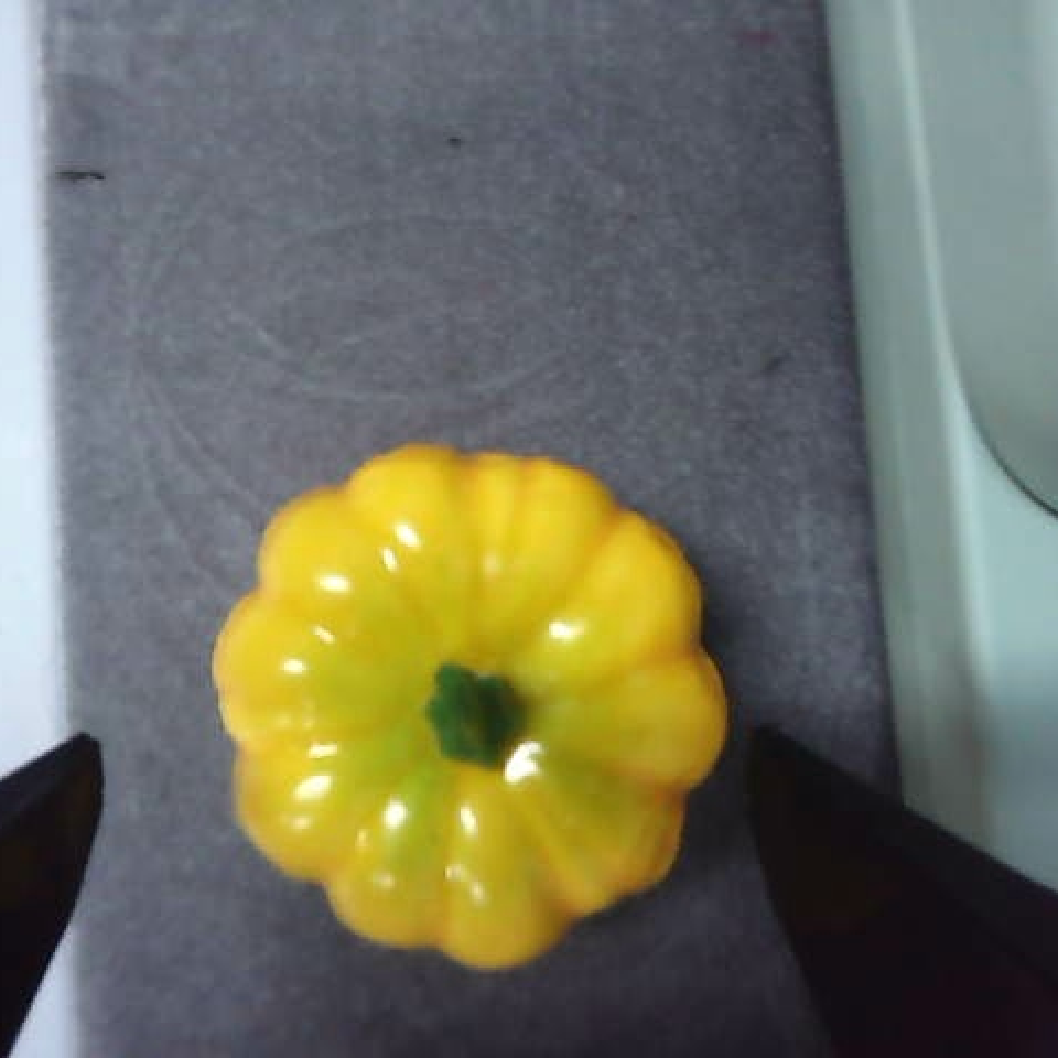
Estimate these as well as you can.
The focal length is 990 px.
The span of the pumpkin from edge to edge is 0.072 metres.
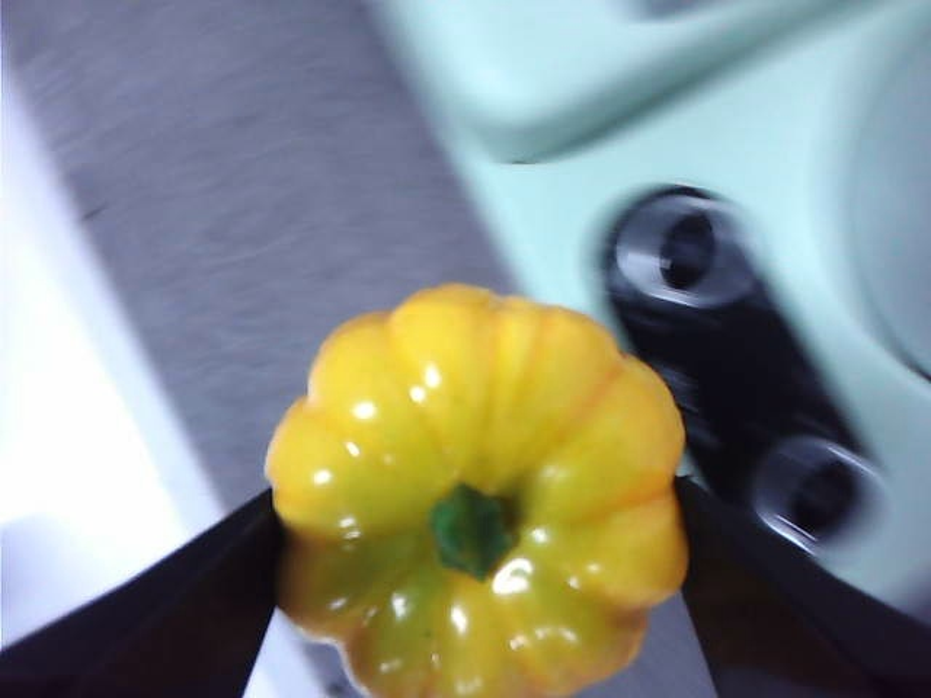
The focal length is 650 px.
The span of the green stem from edge to edge is 0.013 metres.
